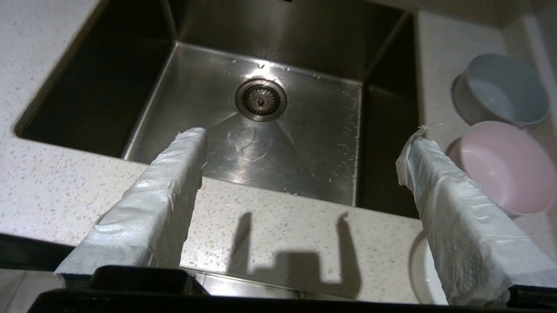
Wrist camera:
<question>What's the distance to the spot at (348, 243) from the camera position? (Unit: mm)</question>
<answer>around 310mm</answer>
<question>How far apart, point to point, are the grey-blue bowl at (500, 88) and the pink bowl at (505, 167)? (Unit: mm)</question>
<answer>around 153mm</answer>
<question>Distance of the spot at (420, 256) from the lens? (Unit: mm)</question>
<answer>around 305mm</answer>
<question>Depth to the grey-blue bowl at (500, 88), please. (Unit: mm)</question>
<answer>around 440mm</answer>
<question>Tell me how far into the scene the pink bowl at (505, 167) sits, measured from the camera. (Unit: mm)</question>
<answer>around 364mm</answer>
